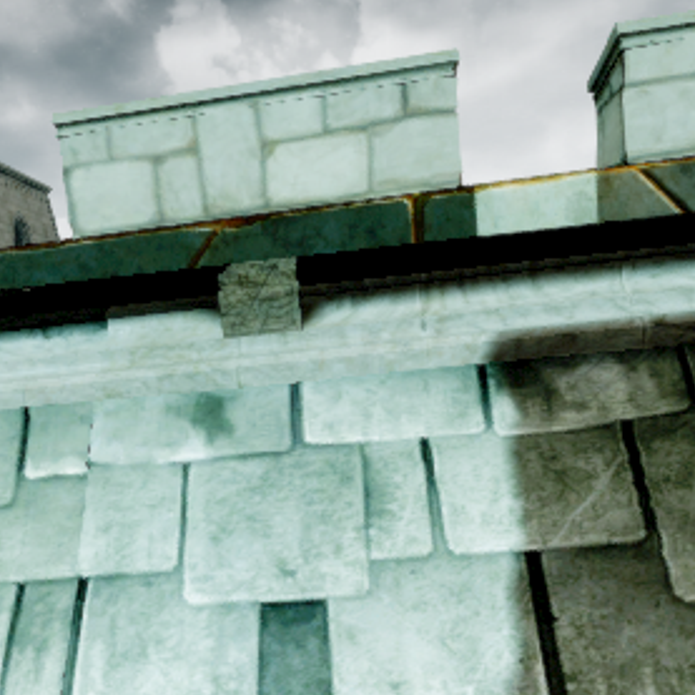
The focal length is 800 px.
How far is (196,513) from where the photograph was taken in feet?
6.52

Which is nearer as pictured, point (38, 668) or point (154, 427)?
point (38, 668)

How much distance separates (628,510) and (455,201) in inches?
35.7

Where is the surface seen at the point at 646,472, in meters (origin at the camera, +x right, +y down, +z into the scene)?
(0.69, 0.31, 1.97)

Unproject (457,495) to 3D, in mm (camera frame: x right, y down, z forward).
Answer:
(261, 369, 1971)

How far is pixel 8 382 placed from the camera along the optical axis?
225cm

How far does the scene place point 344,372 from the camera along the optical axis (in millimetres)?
2198

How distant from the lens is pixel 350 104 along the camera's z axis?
5267mm

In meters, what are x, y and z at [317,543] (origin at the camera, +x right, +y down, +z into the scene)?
(-0.08, 0.48, 1.91)

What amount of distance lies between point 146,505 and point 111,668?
433mm

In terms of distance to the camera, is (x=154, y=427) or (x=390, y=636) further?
(x=154, y=427)

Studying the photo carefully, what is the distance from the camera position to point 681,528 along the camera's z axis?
1.89m

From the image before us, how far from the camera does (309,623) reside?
1.80m

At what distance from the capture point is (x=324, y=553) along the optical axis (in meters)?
1.90

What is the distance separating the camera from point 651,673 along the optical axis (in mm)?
1682

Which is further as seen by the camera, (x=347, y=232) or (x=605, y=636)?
(x=347, y=232)

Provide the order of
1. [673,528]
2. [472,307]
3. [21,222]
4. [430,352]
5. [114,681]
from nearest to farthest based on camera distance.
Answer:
[114,681]
[673,528]
[430,352]
[472,307]
[21,222]

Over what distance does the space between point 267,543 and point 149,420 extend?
50cm

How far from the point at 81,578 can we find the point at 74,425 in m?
0.45

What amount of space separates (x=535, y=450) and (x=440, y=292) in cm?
58

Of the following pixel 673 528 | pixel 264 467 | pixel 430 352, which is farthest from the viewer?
pixel 430 352

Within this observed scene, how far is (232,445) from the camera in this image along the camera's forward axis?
208 cm

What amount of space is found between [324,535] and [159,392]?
25.4 inches
